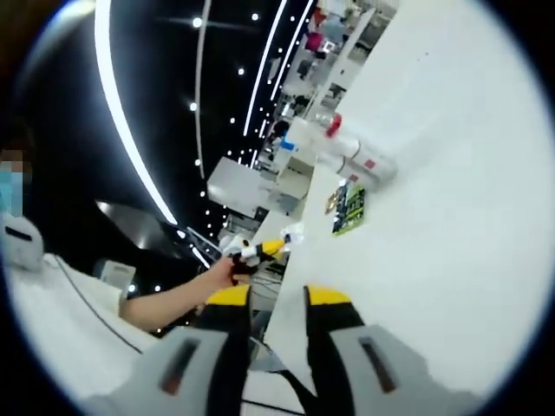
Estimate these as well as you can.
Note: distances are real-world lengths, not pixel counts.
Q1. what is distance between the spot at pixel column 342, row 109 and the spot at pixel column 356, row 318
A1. 90.7 centimetres

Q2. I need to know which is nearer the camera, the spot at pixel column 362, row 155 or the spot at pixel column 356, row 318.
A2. the spot at pixel column 356, row 318

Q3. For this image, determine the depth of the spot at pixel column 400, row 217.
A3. 20.8 centimetres

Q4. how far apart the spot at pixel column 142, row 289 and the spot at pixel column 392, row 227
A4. 453.5 centimetres

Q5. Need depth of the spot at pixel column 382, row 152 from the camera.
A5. 24.6 centimetres

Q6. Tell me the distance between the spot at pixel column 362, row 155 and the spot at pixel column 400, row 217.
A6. 10.5 centimetres

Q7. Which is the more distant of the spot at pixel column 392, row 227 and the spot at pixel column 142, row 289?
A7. the spot at pixel column 142, row 289

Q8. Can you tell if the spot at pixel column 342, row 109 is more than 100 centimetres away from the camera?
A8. no

